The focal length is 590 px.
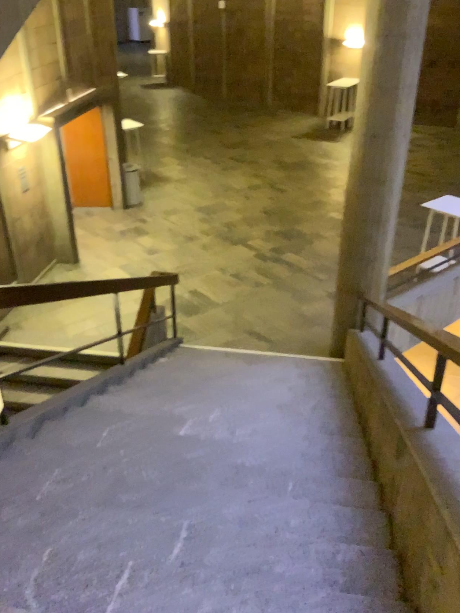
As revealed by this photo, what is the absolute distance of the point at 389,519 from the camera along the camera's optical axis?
241 centimetres

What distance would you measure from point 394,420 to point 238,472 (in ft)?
2.66

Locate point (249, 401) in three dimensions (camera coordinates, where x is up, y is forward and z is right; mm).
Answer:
(-700, 4355, 141)

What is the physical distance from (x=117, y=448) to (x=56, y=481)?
1.78ft

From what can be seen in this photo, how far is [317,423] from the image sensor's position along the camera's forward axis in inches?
153

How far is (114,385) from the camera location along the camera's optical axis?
4.55m

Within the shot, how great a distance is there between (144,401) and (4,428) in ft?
4.05

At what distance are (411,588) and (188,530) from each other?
0.85 meters

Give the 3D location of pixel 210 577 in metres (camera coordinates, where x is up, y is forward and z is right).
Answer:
(-0.91, 1.99, -0.07)

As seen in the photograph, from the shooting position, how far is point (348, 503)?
8.75ft

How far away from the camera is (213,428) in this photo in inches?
144

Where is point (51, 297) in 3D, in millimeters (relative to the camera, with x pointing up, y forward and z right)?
(52, 3232, -988)

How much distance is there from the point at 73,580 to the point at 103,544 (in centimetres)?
24

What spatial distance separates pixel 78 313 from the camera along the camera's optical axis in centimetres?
411

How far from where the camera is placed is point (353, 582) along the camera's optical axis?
79.0 inches

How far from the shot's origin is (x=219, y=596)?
1889 millimetres

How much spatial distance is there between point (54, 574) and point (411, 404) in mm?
1841

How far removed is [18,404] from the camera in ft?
11.2
